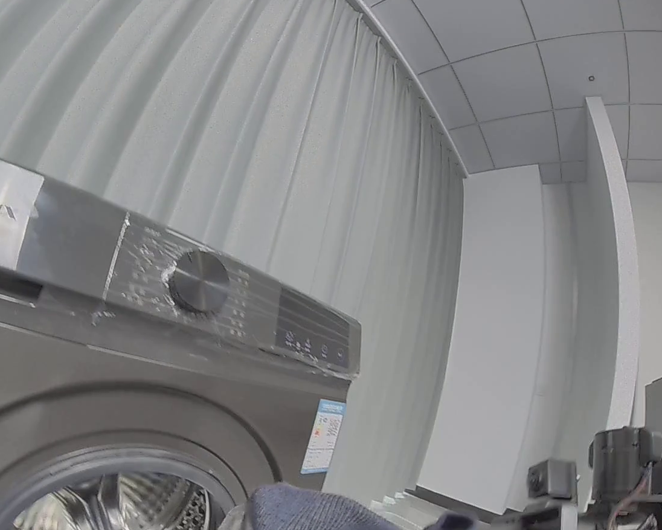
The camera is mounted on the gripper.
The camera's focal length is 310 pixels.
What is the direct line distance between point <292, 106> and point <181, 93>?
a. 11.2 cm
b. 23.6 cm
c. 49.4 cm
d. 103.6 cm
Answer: c.
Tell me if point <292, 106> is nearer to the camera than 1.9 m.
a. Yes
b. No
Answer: a.
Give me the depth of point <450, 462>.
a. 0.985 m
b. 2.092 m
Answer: b.
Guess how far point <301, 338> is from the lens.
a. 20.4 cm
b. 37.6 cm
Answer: b.
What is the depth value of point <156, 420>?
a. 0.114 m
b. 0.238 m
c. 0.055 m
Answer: b.
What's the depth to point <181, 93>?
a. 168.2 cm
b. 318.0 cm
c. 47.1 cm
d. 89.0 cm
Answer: d.
